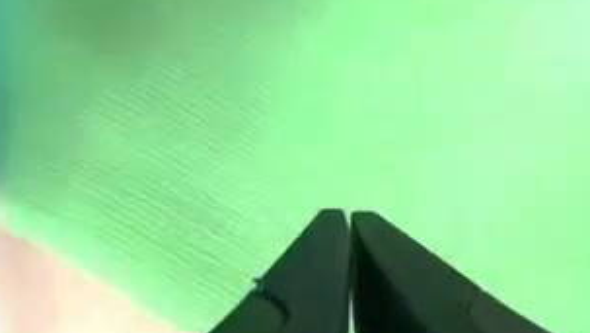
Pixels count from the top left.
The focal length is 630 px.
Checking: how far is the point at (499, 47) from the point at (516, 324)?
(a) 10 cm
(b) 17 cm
a
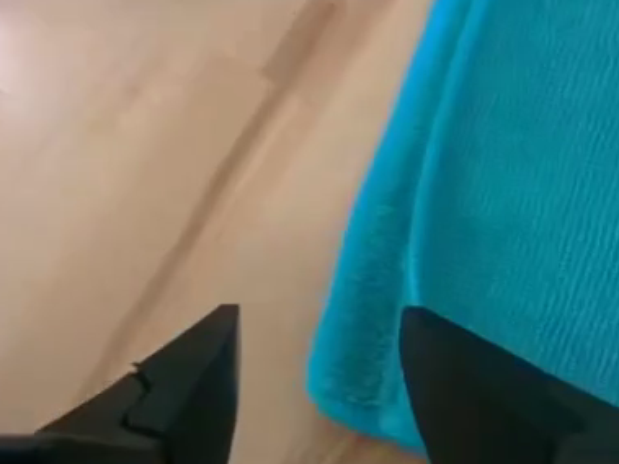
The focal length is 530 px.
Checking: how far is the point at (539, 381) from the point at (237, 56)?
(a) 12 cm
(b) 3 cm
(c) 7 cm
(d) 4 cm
a
